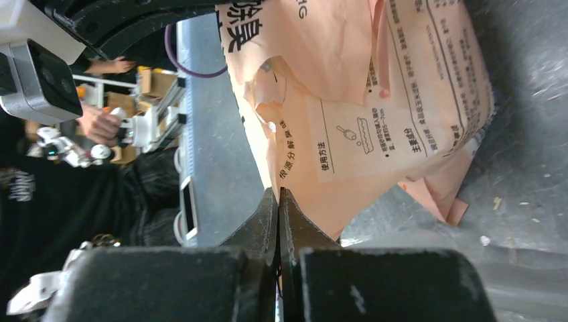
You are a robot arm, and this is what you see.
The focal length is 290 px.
* **distance from the surface at x=287, y=102 to the surface at x=415, y=42:** 9 cm
* **distance camera to the surface at x=210, y=154:** 66 cm
* **the surface at x=287, y=102 camera depth:** 16 cm
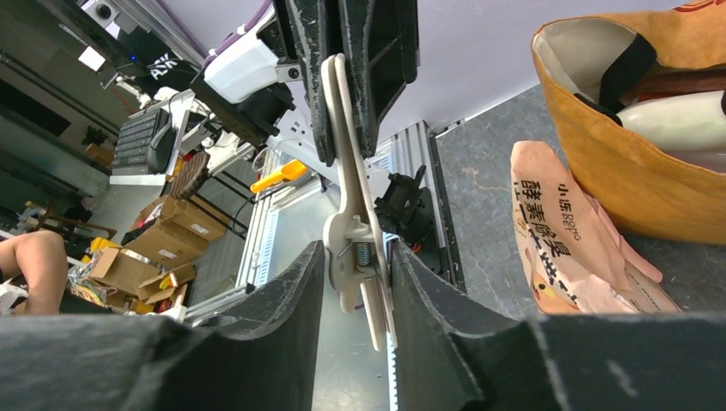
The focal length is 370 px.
* **distance from the surface at x=389, y=44 to the surface at x=478, y=29:** 64 cm
* **distance camera to the surface at x=615, y=163:** 33 cm
* **the surface at x=347, y=54 camera depth:** 14 cm
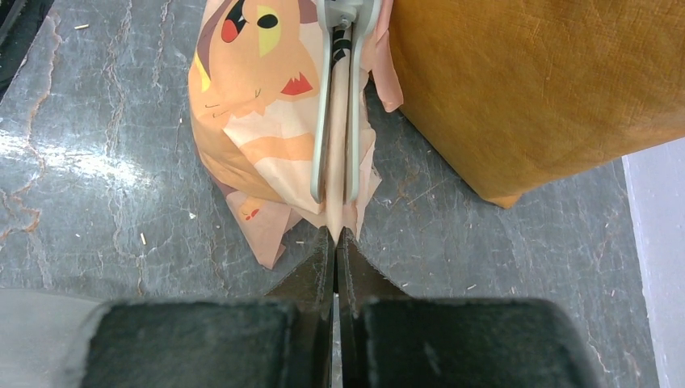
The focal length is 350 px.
* **distance from the surface at x=396, y=196 to the surface at x=373, y=289:** 25 cm
* **distance camera to the surface at x=58, y=200:** 21 cm
* **the surface at x=373, y=289 camera depth:** 8 cm
